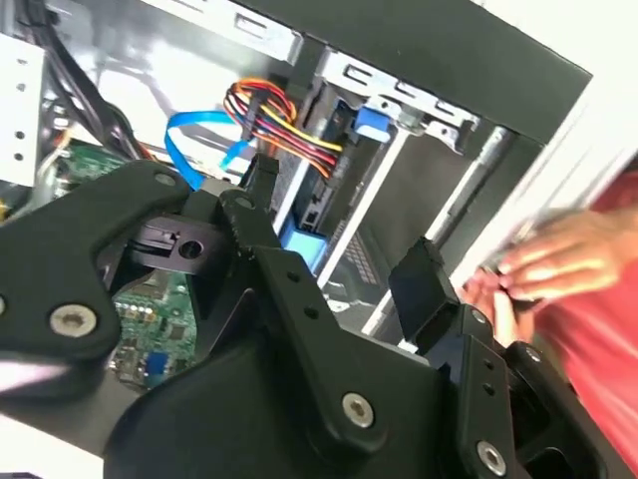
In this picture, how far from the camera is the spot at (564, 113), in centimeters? Roughly 18.6 cm from the viewpoint.
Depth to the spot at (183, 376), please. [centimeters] Looks like 6.3 cm.
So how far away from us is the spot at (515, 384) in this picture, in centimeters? Looks like 10.4 cm.
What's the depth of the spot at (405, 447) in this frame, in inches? Close to 2.7 in.
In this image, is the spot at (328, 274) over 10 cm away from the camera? Yes.
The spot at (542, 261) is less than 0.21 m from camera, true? No.
